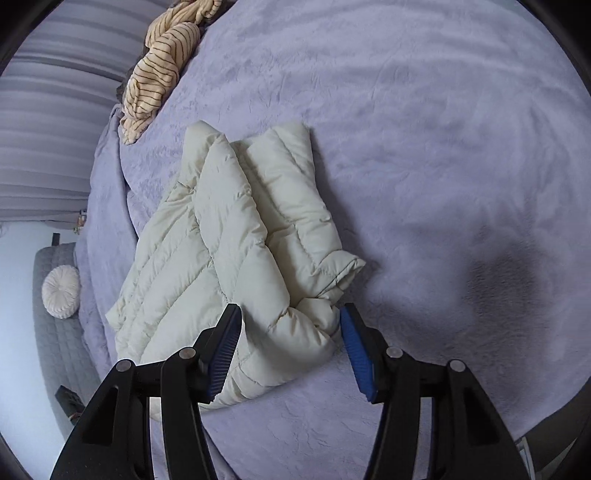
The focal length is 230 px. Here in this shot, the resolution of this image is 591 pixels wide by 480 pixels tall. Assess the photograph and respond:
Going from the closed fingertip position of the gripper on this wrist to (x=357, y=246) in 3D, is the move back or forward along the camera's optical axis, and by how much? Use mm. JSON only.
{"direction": "forward", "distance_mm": 40}

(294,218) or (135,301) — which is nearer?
(294,218)

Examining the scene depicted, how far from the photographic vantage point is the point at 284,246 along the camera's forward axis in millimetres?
147

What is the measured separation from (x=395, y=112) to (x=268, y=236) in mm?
144

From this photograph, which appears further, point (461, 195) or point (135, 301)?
point (135, 301)

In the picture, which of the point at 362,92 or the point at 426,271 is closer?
the point at 426,271

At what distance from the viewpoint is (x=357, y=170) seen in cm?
17.0

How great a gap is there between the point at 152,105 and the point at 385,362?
0.660m

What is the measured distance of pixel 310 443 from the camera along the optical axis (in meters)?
0.167

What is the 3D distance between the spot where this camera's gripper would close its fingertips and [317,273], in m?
0.029

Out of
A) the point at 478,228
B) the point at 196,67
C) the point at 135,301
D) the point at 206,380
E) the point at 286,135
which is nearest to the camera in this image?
the point at 206,380

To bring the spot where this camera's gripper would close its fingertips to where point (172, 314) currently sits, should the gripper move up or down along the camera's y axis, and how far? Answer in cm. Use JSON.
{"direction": "down", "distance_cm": 2.4}

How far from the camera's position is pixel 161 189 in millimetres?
372

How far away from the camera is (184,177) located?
0.221 m

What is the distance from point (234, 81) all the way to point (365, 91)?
21.8 centimetres

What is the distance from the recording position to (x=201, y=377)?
70 millimetres

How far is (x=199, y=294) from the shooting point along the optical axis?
18.0cm

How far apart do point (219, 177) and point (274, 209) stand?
0.169 feet

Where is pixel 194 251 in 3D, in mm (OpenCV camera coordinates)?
(-83, -1, 191)

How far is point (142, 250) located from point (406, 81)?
1.123 feet

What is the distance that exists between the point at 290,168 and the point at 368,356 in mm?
135

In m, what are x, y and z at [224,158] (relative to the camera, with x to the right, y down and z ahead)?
(-0.051, -0.075, 0.166)

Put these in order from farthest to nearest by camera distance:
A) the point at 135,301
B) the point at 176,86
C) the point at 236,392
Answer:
the point at 176,86
the point at 135,301
the point at 236,392

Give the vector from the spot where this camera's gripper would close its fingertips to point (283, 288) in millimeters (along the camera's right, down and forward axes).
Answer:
(-4, -16, -1)

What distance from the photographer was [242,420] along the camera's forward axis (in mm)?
197

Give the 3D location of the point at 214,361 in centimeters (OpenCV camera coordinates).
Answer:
(-2.9, 4.2, 7.8)

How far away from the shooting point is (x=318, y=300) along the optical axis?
0.434ft
